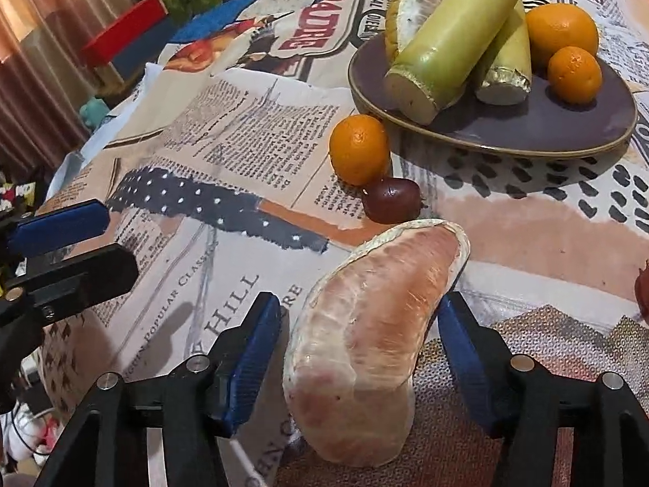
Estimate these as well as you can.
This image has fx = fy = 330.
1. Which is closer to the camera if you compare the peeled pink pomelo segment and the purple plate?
the peeled pink pomelo segment
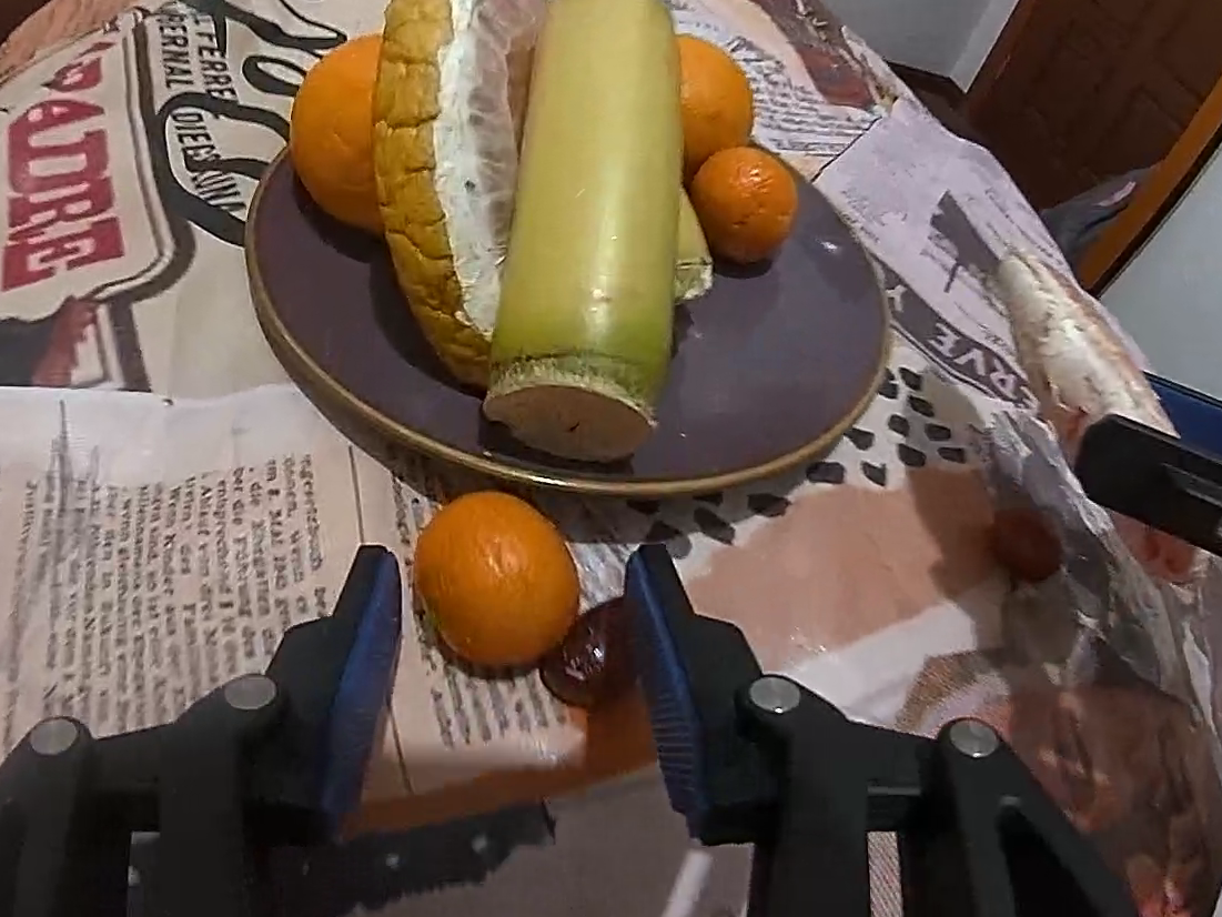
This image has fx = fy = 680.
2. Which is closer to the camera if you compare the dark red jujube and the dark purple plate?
the dark red jujube
